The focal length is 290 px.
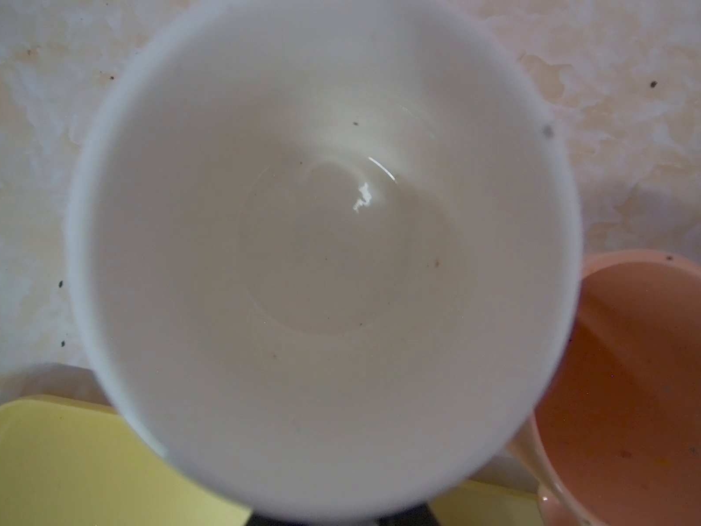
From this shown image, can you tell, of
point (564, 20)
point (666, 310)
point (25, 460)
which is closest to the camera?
point (666, 310)

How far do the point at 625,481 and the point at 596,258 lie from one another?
82 millimetres

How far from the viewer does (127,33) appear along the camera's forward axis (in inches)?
7.44

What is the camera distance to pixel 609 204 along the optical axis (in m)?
0.205

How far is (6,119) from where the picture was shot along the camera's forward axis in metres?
0.181

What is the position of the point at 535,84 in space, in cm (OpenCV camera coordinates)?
(12.9, -11.7, 20.6)

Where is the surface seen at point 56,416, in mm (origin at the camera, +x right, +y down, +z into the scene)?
(-176, 86, 173)

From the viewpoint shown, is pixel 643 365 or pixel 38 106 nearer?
pixel 643 365

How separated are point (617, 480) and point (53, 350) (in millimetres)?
291

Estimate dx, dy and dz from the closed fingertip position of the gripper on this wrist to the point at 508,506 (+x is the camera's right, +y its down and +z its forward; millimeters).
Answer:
(98, 89, 89)

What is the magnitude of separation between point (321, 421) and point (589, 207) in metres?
0.226

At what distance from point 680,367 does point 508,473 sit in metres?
0.107

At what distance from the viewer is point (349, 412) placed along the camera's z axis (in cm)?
7.5

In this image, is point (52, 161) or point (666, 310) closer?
point (666, 310)

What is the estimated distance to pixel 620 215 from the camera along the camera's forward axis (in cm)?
20.5

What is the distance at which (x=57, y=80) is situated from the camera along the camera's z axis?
0.184 m

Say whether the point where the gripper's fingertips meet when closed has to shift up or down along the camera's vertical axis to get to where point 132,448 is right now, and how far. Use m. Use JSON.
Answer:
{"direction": "down", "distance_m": 0.057}

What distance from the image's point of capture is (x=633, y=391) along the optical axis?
14.1 cm

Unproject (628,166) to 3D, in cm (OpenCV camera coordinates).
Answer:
(19.1, -6.2, 20.7)

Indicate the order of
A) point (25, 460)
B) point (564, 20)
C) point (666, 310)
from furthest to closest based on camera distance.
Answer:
point (564, 20) > point (25, 460) > point (666, 310)

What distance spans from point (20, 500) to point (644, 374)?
33.5 centimetres

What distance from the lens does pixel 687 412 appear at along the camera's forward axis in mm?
124

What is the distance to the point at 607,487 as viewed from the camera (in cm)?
11.6

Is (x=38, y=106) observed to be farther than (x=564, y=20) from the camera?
No

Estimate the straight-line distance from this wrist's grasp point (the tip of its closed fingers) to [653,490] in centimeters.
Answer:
11.9

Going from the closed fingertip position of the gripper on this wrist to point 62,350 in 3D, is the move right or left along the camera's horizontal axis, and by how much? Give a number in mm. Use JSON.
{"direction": "left", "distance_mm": 173}

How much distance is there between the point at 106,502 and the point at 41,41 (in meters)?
0.280
